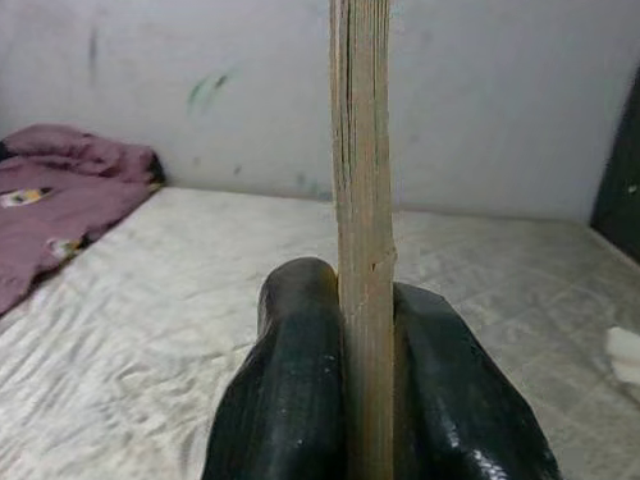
(1) How far into the scene is the spot at (374, 428), counting from the camera in mm?
Solution: 72
(2) What depth does the camera see the spot at (366, 447) at in mm?
Solution: 71
(3) Less than 730 mm from the camera: is that where the spot at (27, 277) is?
Solution: no
(4) What depth does the camera see the spot at (160, 167) at in mm?
Solution: 1479
(5) Depth to the spot at (368, 423), please. Answer in mm.
Solution: 72
